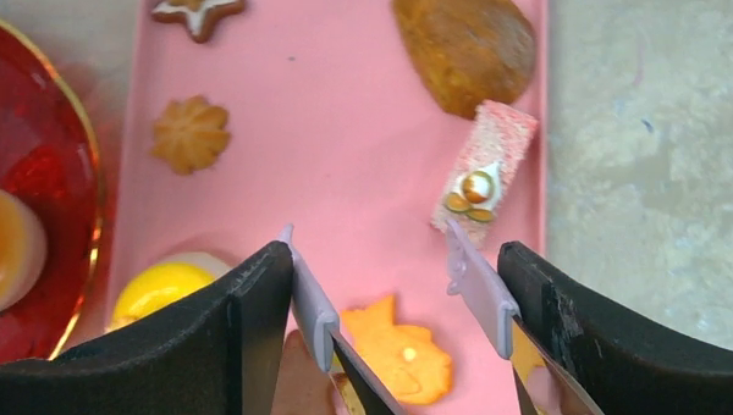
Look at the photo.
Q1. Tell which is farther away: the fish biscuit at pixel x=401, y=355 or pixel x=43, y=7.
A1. pixel x=43, y=7

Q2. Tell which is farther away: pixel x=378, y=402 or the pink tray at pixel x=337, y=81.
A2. the pink tray at pixel x=337, y=81

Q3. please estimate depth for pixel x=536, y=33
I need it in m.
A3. ~0.269 m

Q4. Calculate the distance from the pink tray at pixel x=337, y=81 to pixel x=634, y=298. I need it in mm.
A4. ~189 mm

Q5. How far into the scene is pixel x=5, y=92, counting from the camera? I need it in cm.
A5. ~30.4 cm

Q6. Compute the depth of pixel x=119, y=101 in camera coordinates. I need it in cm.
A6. ~30.7 cm

